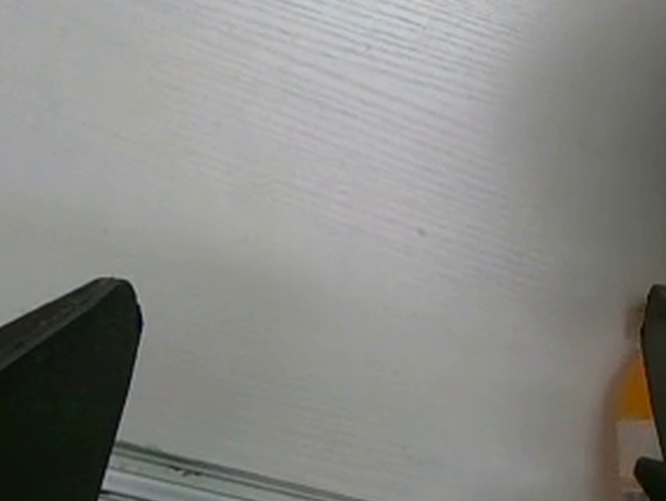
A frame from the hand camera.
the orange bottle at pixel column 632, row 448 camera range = 44.8 cm
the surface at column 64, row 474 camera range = 12.6 cm
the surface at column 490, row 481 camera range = 45.6 cm
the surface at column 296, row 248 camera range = 44.0 cm
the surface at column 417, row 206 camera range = 44.6 cm
